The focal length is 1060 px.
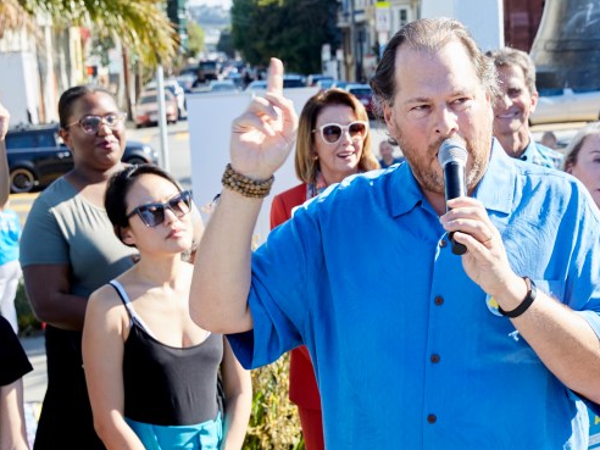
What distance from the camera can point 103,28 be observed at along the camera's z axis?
10.5 m

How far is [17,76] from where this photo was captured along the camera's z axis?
97.4 feet

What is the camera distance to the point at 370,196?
230cm

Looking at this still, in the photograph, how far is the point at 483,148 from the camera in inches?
84.0

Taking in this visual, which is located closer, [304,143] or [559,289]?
[559,289]

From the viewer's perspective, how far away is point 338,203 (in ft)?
7.66

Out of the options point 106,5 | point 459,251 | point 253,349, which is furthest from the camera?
point 106,5

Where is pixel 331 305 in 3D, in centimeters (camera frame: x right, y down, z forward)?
(7, 17, 230)

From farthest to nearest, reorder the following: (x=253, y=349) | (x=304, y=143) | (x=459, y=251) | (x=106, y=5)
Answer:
(x=106, y=5) → (x=304, y=143) → (x=253, y=349) → (x=459, y=251)

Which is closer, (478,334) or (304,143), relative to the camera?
(478,334)

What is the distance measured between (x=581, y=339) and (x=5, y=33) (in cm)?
995

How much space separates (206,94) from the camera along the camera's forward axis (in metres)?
7.62

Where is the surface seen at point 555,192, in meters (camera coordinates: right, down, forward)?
(0.55, -0.07, 2.24)

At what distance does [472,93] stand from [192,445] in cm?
174

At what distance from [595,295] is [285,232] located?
0.68 metres

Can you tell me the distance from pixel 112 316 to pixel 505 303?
1708mm

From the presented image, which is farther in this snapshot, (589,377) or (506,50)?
(506,50)

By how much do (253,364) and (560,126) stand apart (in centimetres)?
2792

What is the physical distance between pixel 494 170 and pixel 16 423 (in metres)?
1.83

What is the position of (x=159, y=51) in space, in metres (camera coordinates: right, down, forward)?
(-1.35, -1.68, 10.46)

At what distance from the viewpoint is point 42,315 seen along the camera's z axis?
13.3 feet

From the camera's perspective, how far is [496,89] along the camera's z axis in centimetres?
230

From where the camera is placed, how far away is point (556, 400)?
2.17m
